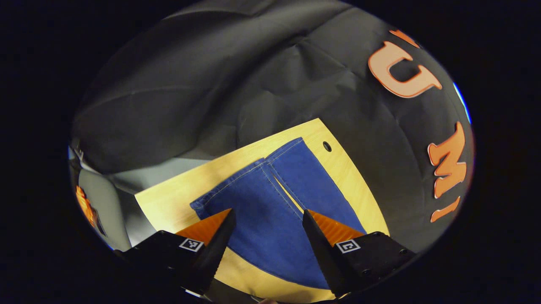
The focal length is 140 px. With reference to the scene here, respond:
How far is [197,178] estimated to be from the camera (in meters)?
0.250

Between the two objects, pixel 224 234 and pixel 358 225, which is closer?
pixel 224 234

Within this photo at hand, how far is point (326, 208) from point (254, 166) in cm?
27.9

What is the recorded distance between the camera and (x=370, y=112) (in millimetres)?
460

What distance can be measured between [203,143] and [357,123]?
1.117 m

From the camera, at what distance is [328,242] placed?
72 mm

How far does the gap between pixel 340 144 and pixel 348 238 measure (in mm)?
707

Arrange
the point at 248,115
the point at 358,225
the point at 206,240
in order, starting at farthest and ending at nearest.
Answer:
the point at 248,115
the point at 358,225
the point at 206,240

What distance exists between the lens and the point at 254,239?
22.8cm

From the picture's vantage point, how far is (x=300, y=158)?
43.2 centimetres

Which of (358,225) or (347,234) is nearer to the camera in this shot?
(347,234)

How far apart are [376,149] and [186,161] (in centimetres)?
141.0

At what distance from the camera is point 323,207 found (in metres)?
0.370

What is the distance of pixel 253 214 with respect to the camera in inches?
10.36

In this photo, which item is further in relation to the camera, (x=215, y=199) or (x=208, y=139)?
(x=208, y=139)

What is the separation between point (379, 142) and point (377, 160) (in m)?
0.101

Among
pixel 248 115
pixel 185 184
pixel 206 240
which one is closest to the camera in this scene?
pixel 206 240

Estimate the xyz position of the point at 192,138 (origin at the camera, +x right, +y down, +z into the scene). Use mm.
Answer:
(-581, -130, 890)

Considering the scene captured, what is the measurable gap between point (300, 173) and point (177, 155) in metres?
1.088

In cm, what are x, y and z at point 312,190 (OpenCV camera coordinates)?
(12.9, 12.8, 38.5)

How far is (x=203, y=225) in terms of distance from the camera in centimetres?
9.8

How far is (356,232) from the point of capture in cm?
7.5

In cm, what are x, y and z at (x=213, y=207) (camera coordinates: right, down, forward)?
(-11.1, 12.0, 23.2)
